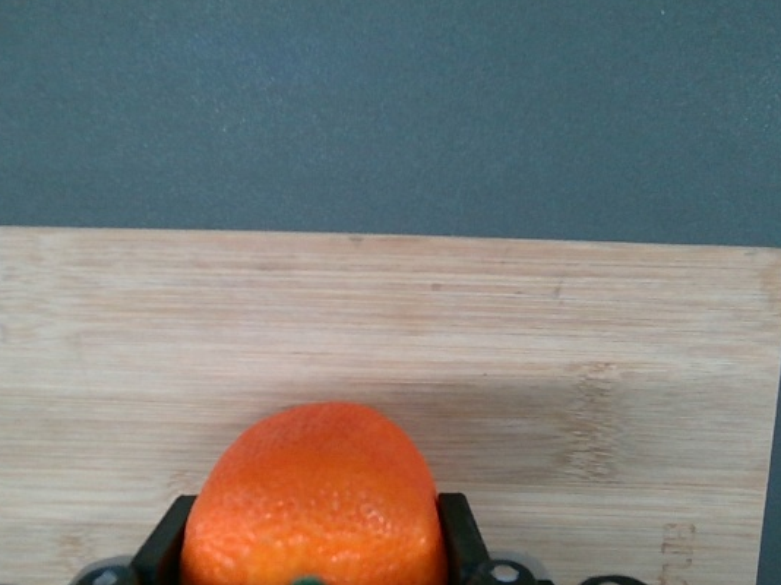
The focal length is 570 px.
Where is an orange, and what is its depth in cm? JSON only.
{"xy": [313, 553], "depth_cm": 11.4}
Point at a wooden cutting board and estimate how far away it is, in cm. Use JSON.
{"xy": [582, 388], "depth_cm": 16.8}
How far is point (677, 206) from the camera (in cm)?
17.6
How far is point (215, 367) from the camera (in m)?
0.170
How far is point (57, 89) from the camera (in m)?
0.173
